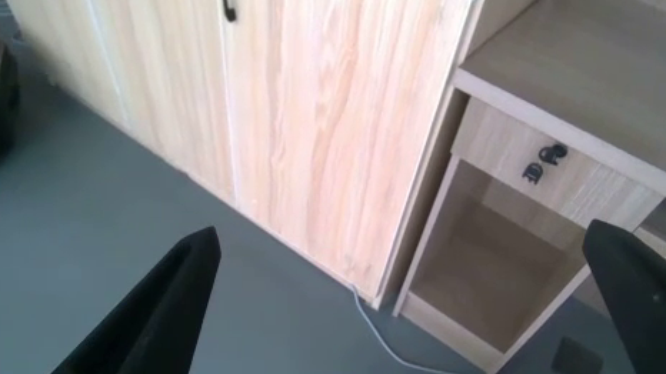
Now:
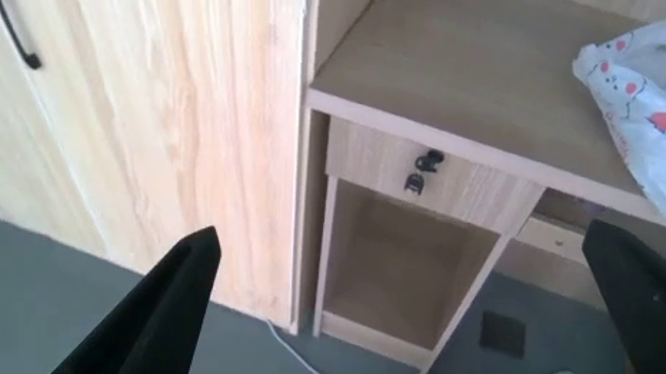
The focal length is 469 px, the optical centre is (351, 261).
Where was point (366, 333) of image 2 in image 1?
[444, 322]
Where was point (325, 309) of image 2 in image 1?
[410, 289]
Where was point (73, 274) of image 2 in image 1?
[199, 211]
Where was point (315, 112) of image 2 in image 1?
[457, 91]
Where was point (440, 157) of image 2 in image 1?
[564, 152]
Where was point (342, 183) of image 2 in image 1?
[462, 164]
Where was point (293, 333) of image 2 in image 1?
[375, 307]
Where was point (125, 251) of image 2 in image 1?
[249, 198]
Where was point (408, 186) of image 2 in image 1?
[525, 174]
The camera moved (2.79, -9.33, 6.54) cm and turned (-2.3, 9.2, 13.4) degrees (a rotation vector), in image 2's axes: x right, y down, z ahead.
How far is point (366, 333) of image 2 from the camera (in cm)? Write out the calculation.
In image 1: (444, 322)
Lens distortion: small
Corrected for the turn = (444, 322) rotated by (2.3, -9.2, -13.4) degrees = (377, 288)
Shift in y = 288 − 333 = -45 px
Pixels from centre = 288 − 261 = 27 px
Depth = (focal length × move down − pixels from centre × move ahead) / shift = (469 × (-9.33) − 27 × 6.54) / (-45) = (-4375.77 − 176.58) / (-45) = -4552.35 / (-45) = 101.2 cm
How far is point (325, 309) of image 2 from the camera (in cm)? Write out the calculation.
In image 1: (410, 289)
Lens distortion: small
Corrected for the turn = (410, 289) rotated by (2.3, -9.2, -13.4) degrees = (338, 265)
Shift in y = 265 − 309 = -44 px
Pixels from centre = 265 − 261 = 4 px
Depth = (focal length × move down − pixels from centre × move ahead) / shift = (469 × (-9.33) − 4 × 6.54) / (-44) = (-4375.77 − 26.16) / (-44) = -4401.93 / (-44) = 100.0 cm
